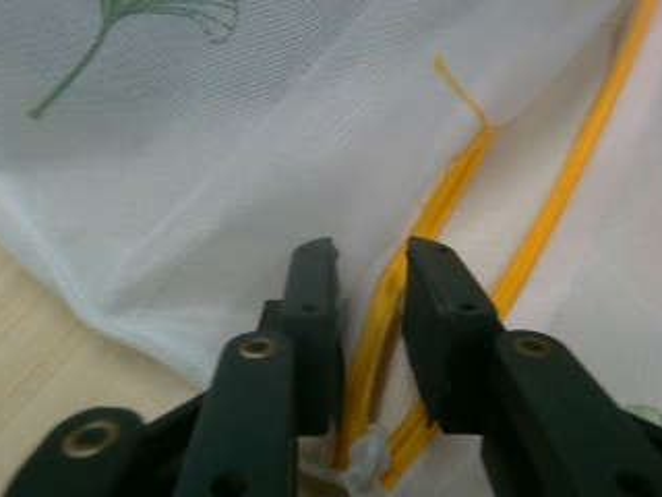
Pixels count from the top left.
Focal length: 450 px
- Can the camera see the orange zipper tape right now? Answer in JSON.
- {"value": true}
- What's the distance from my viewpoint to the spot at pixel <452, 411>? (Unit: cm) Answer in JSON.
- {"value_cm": 8.0}
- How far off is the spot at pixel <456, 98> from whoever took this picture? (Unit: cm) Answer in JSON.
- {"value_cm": 15.0}
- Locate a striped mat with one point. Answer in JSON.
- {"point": null}
